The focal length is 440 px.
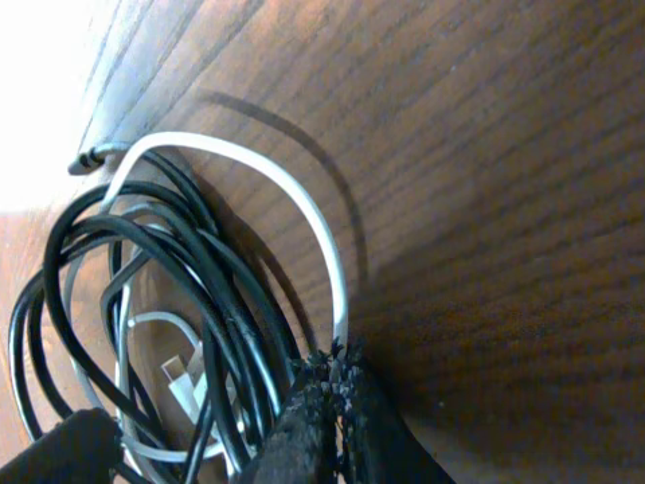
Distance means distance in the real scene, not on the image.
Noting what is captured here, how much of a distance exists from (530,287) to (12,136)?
39.2 cm

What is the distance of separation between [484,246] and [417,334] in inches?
0.89

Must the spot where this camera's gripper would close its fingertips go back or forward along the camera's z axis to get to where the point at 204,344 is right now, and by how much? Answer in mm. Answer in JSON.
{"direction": "forward", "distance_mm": 23}

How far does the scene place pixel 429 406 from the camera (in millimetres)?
83

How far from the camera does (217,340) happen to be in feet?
0.380

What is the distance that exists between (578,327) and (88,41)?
0.664 ft

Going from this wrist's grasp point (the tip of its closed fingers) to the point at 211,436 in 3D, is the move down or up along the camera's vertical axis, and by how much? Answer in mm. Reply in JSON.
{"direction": "down", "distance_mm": 27}

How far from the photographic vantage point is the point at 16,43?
27.0cm

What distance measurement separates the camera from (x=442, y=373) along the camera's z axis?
7.9 centimetres

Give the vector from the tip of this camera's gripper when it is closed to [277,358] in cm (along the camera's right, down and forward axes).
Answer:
(-1.2, -0.4, 1.8)

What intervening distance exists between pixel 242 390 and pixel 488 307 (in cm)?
6.9

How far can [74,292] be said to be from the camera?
272mm

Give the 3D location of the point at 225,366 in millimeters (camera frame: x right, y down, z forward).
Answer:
(-26, 34, 118)

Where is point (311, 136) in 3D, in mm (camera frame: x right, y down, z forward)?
(-2, -22, 93)

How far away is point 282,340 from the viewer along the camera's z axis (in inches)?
4.24

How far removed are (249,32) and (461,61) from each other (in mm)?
57

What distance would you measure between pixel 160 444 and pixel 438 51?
16.6cm

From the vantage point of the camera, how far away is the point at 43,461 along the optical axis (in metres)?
0.124

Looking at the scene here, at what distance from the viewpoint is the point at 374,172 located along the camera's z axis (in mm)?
82

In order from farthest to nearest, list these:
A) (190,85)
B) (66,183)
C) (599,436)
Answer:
(66,183)
(190,85)
(599,436)

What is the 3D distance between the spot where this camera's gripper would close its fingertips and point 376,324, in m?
0.021

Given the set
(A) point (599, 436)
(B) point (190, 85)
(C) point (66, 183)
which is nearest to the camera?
(A) point (599, 436)

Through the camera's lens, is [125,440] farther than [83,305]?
No

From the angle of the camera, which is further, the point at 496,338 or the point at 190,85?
the point at 190,85

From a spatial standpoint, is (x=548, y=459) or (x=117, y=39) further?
(x=117, y=39)

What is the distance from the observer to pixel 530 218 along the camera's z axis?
2.47 inches

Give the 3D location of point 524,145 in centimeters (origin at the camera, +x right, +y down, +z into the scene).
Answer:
(2.9, -1.4, 6.1)
